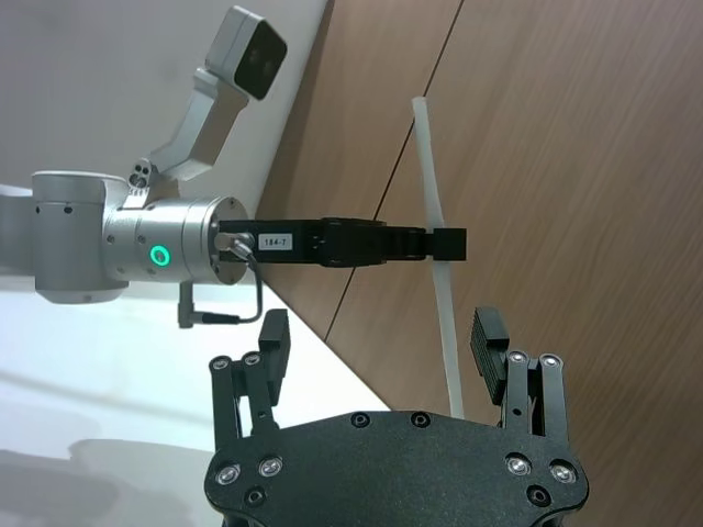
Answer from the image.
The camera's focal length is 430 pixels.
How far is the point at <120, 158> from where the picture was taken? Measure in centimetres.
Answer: Approximately 94.7 centimetres.
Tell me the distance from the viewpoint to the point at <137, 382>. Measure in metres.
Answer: Looks like 0.531 metres.
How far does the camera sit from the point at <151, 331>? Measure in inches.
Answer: That's 25.7 inches.
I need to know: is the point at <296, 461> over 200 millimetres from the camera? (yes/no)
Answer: no
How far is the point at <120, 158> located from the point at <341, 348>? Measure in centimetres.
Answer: roughly 64.5 centimetres
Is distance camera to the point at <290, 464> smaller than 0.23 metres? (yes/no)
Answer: yes
